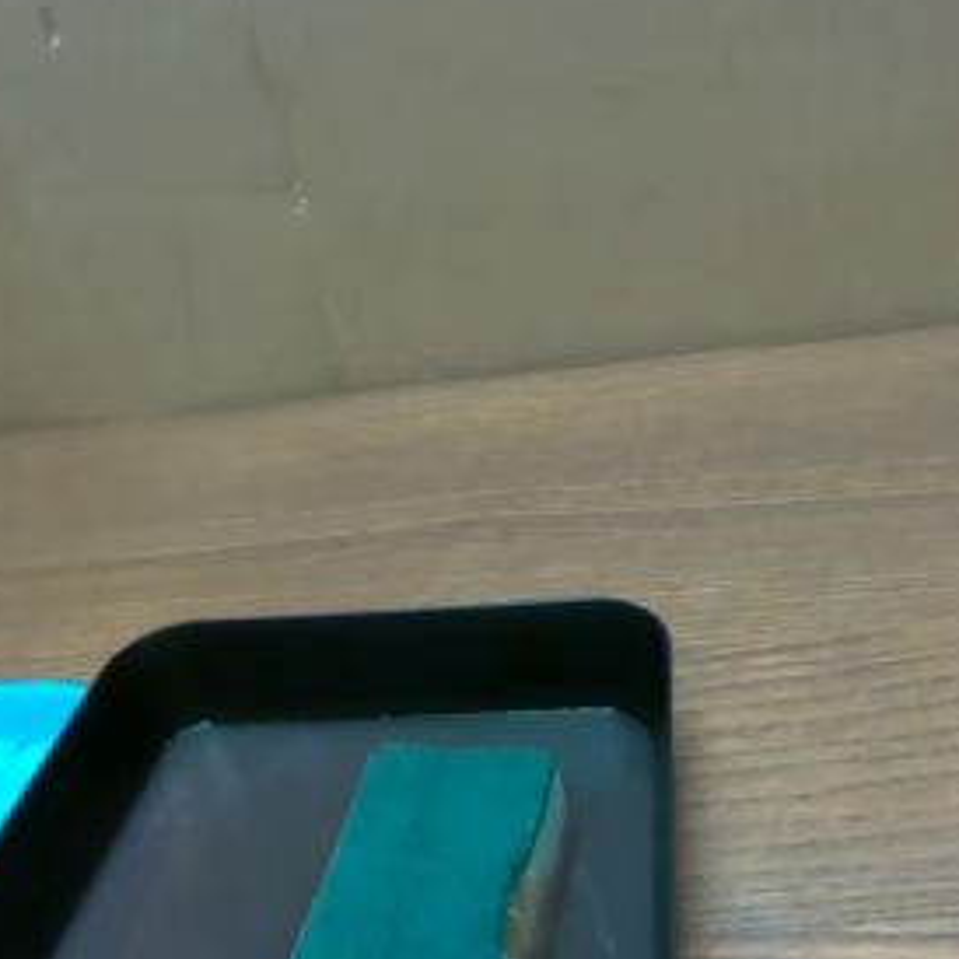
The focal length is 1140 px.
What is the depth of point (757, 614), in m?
0.41
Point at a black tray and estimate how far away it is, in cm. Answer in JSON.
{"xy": [117, 936], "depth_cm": 32.2}
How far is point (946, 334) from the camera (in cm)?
58.5
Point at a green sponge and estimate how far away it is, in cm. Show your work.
Location: (421, 936)
Endpoints: (320, 893), (547, 900)
Apparent span = √((547 − 320)² + (900 − 893)²) = 227 px
True span ≈ 5.8 cm
Depth = focal length × true span ÷ apparent span = 1140 × 5.8 ÷ 227 = 29.1 cm
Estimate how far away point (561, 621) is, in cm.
36.3
